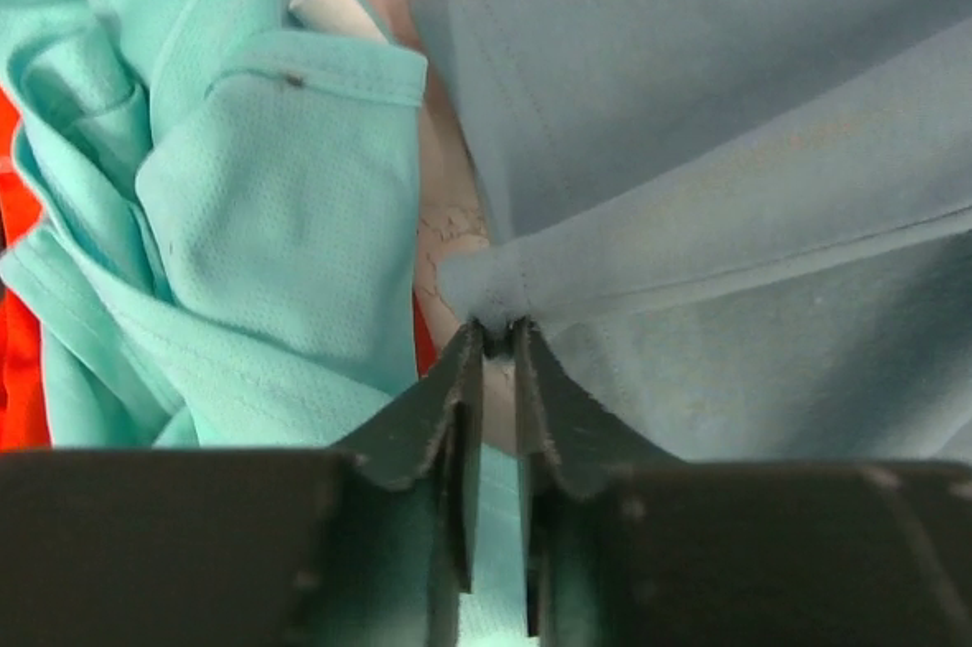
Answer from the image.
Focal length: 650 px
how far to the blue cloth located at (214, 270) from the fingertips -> Estimated at 0.06 m.
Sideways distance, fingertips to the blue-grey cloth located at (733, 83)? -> Probably 0.07 m to the right.
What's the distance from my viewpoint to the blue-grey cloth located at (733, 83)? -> Looks like 0.18 m.
